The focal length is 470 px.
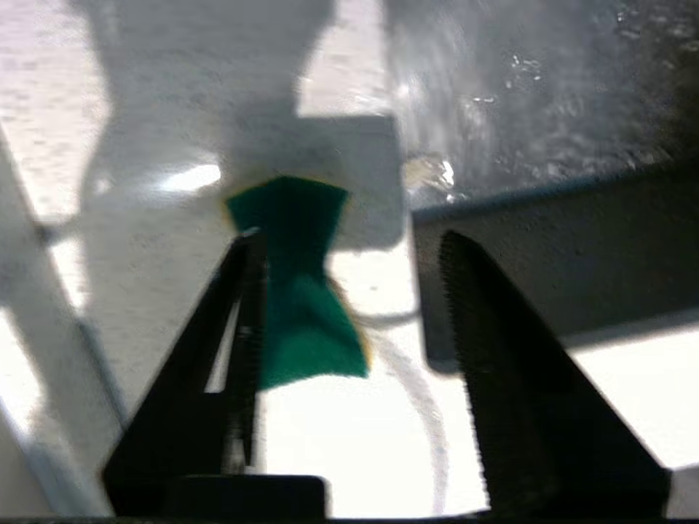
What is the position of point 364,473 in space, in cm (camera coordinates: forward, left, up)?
(25.6, -0.7, -11.5)

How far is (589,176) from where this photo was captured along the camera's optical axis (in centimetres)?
45.0

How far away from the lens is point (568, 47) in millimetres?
410

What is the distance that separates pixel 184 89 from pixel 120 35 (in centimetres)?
2.9

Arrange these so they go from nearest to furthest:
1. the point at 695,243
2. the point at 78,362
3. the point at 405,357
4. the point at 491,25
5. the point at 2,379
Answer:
the point at 2,379 → the point at 78,362 → the point at 405,357 → the point at 695,243 → the point at 491,25

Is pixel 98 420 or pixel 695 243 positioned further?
pixel 695 243

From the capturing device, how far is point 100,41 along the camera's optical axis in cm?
16.8

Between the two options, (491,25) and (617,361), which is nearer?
(617,361)

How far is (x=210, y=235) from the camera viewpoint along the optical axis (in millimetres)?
200

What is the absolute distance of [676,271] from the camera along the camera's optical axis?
0.310 m

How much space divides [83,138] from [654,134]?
0.468m

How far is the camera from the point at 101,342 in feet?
0.689

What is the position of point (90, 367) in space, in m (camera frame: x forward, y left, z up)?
(0.209, 0.120, -0.049)

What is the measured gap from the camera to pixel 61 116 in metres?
0.175

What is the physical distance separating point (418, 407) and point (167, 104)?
0.611 ft

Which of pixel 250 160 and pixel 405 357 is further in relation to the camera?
pixel 405 357

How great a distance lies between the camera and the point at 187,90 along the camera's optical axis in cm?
17.9

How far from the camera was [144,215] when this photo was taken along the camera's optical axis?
193mm

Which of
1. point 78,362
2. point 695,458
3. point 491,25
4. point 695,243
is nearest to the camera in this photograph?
point 78,362

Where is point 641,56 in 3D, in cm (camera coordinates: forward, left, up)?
(42.3, -24.7, 17.5)

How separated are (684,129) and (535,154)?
0.140 metres

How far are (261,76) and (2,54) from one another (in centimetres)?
9.5

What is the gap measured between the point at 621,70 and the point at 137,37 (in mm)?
409
